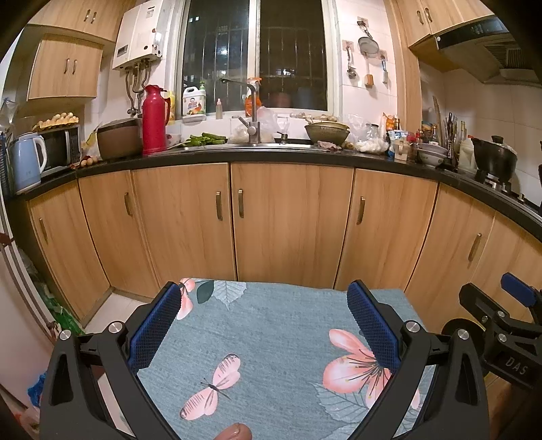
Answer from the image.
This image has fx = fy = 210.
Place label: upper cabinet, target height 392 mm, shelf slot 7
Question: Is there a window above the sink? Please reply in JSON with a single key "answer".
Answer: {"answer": "yes"}

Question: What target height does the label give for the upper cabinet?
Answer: The label gives a target height of 392 mm.

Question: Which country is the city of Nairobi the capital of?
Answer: Nairobi is the capital of Kenya.

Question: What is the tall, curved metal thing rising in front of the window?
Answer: It is a kitchen tap.

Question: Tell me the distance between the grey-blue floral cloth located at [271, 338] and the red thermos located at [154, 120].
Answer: 40.1 inches

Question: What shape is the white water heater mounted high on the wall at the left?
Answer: It is a rectangular box shape.

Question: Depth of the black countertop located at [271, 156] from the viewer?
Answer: 25.3 inches

